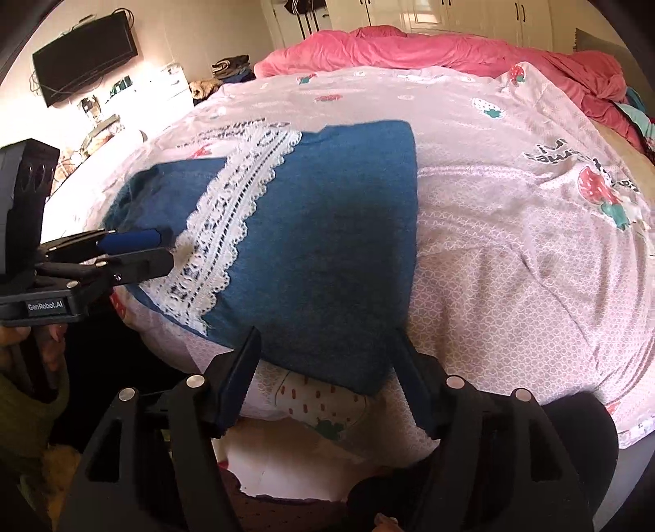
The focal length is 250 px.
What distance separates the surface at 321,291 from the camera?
about 0.14 m
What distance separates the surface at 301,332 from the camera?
about 0.13 m
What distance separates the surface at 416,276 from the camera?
about 0.13 m
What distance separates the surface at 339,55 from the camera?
about 0.61 m
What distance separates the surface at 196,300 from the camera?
about 0.15 m
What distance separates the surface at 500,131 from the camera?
about 0.24 m
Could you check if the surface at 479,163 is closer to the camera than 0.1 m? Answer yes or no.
no
